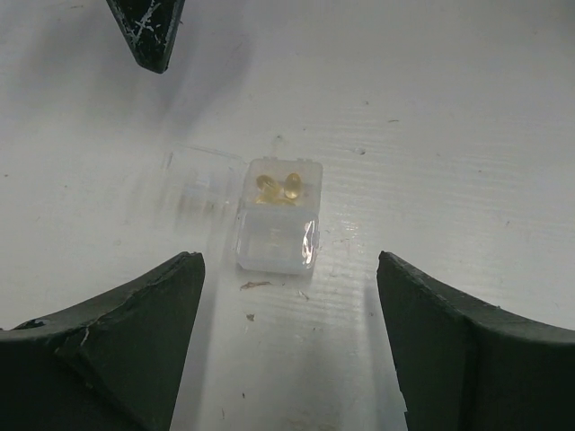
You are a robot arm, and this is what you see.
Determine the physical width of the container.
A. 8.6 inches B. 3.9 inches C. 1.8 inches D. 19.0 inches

C. 1.8 inches

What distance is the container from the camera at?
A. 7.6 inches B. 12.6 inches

A. 7.6 inches

